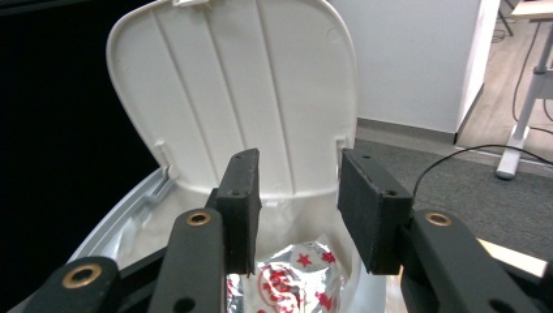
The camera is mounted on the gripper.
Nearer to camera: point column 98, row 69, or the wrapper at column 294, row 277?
The wrapper at column 294, row 277.
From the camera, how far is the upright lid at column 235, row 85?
Approx. 186 mm.
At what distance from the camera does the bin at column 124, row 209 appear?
Approx. 209 mm.
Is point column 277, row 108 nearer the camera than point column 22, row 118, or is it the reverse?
Point column 277, row 108.
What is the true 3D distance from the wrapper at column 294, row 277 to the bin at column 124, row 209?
Approx. 163 mm.
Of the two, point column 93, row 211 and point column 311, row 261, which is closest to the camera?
Point column 311, row 261.
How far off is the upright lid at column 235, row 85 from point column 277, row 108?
Approx. 31 mm.
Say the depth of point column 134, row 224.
Approx. 214 mm.
